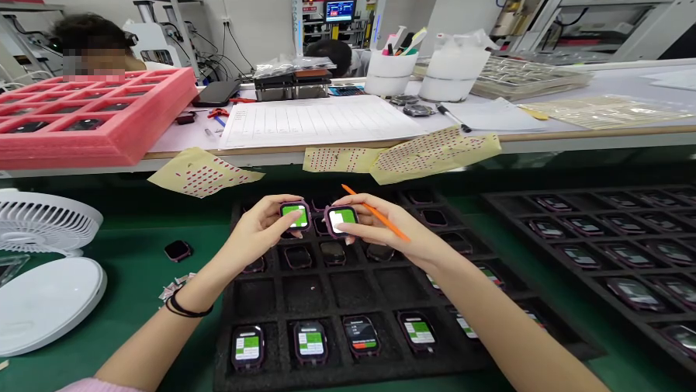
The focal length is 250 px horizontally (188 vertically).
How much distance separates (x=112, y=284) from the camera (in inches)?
14.32

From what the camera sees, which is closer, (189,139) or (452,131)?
(189,139)

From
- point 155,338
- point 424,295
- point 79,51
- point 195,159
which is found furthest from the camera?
point 79,51

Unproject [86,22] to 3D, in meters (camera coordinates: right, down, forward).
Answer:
(-0.824, -0.740, 0.510)

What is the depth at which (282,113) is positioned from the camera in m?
0.418

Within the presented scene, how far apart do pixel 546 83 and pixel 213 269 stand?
719 mm

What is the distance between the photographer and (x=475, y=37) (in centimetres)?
40.8

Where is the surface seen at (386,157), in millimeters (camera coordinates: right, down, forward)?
(56, -81, 401)

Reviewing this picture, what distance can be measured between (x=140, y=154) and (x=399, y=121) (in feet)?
1.328

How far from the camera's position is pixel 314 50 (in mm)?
824

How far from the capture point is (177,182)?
0.360 m

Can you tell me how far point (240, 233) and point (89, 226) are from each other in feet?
0.949

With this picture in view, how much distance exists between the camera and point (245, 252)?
257 mm

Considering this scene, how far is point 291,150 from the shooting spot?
1.143 feet

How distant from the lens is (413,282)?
445 mm

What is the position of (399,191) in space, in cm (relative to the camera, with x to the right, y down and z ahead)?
(10.5, -1.5, 58.4)

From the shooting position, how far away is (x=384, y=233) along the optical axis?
29.1cm

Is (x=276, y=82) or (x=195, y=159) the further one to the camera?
(x=276, y=82)

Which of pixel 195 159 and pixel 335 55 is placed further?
pixel 335 55

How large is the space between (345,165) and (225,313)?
32.3 centimetres

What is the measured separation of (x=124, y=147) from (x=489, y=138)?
49.7 cm

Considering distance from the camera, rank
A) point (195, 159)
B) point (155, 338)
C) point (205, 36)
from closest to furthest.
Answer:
point (155, 338) < point (195, 159) < point (205, 36)

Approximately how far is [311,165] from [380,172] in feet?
0.392
